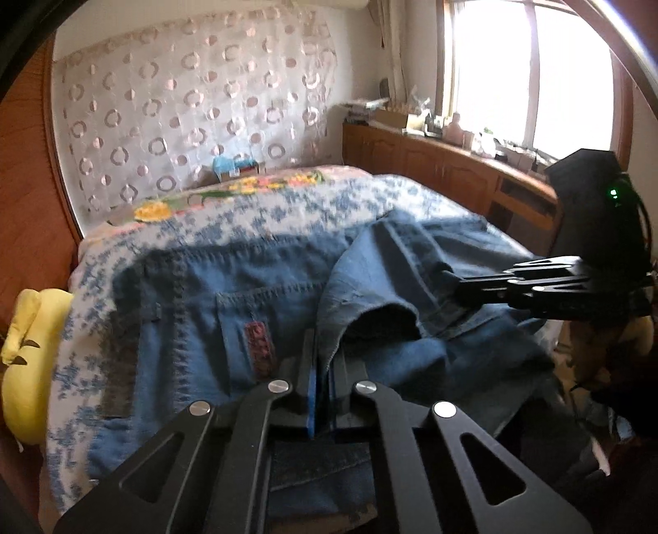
1. Do you see a wooden cabinet anywhere?
Yes.
2. At which pixel can you see the blue-and-white patterned cover, and how far away, in metres?
(288, 210), 0.39 m
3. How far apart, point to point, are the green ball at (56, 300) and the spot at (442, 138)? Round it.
Not in frame.
4. Locate the patterned curtain and estimate the distance from the camera (metres).
(193, 107), 1.36 m
5. Which one's nearer, the spot at (292, 447) or the spot at (507, 185)?
The spot at (292, 447).
